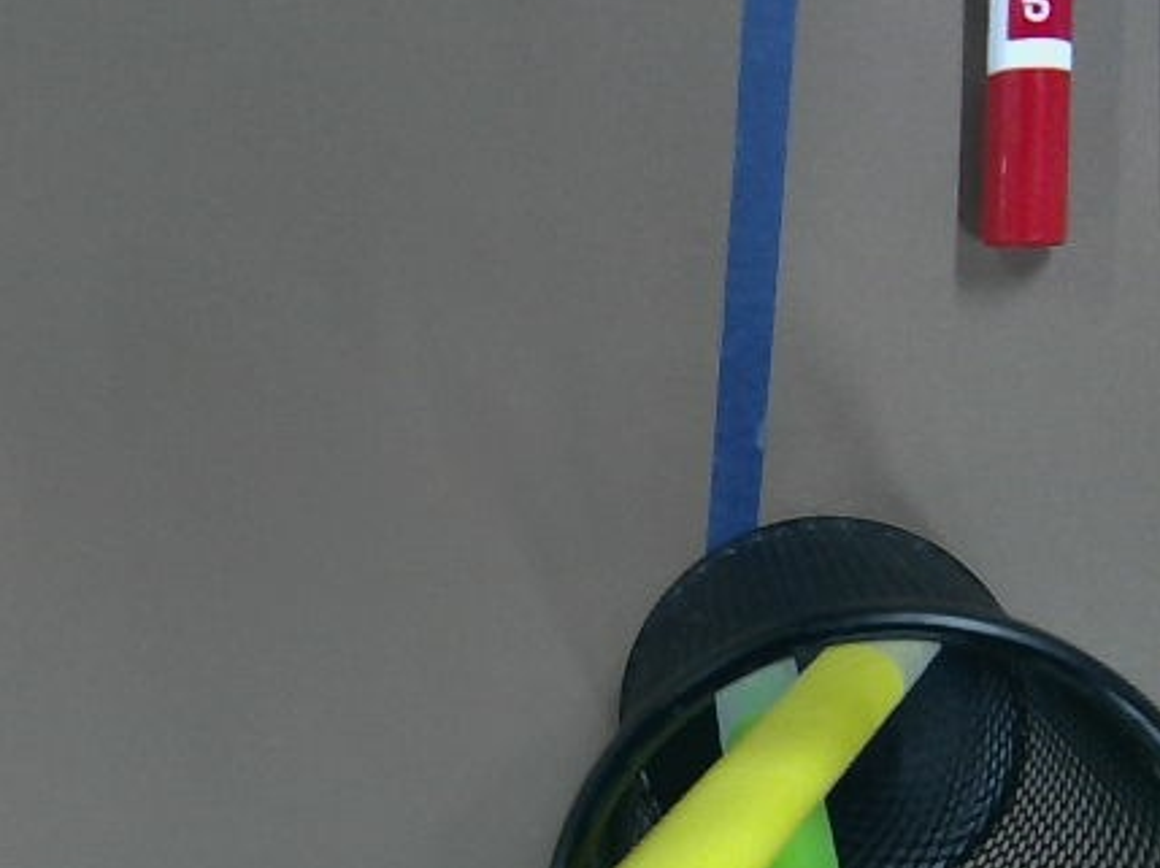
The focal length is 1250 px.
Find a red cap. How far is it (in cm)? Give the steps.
Position in the image: (1026, 187)
Edge pixels: (1023, 248), (1031, 72)
Apparent size = √((1031 - 1023)² + (248 - 72)²) = 176 px
Real size ≈ 3.1 cm
Distance = focal length × real size / apparent size = 1250 × 3.1 / 176 = 22.0 cm
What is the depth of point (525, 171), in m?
0.241
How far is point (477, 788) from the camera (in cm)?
25.7
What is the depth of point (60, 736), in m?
0.258
